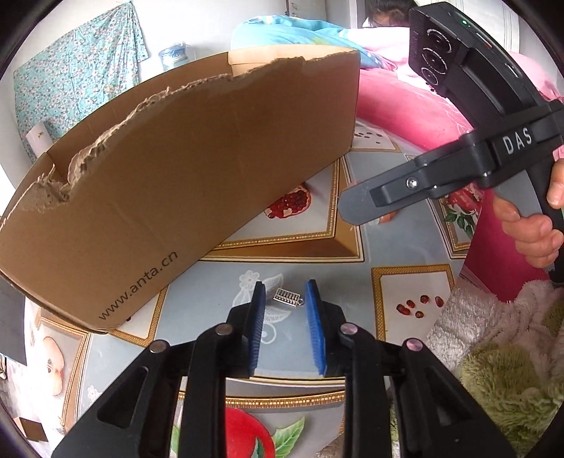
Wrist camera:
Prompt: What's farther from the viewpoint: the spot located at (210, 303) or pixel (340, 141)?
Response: pixel (340, 141)

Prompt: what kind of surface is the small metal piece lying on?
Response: A grey surface with a printed fruit pattern

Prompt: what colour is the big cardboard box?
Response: The cardboard box is brown.

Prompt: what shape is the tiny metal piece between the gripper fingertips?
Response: It's a small, flat, roughly rectangular piece.

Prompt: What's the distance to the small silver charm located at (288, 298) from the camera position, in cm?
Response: 13.0

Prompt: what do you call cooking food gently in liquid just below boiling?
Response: Simmering

